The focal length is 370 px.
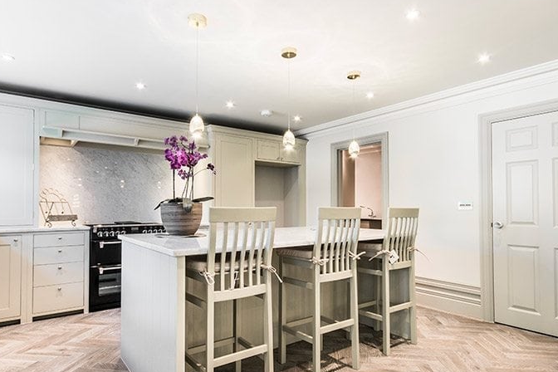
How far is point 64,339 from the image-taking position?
3198mm

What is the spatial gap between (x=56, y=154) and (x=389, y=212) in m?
3.82

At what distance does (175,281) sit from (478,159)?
3.38m

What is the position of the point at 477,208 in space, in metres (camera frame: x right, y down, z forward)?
(2.05, 0.23, 3.92)

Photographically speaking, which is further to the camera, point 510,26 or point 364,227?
point 364,227

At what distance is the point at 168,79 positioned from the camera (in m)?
3.74

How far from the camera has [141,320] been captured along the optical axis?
234cm

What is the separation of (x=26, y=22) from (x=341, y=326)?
118 inches

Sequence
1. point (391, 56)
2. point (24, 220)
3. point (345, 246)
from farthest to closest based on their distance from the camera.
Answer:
point (24, 220), point (391, 56), point (345, 246)

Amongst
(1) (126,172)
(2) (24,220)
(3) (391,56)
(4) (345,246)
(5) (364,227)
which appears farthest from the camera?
(5) (364,227)

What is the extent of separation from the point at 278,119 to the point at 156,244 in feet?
11.9

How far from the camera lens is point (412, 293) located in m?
3.16

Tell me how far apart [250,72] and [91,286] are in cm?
284

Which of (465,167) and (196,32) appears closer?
(196,32)

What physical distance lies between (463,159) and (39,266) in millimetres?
4561

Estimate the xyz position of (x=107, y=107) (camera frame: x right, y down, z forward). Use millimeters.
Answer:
(-2159, -982, 4687)

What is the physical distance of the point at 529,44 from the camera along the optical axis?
3.06 metres

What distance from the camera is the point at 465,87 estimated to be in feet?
13.1

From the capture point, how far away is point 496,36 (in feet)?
9.50

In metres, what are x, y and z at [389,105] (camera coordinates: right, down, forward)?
(1.37, -1.00, 4.71)

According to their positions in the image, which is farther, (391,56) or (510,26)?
(391,56)

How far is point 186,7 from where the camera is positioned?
2.41 meters

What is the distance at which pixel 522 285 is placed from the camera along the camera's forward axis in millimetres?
3607
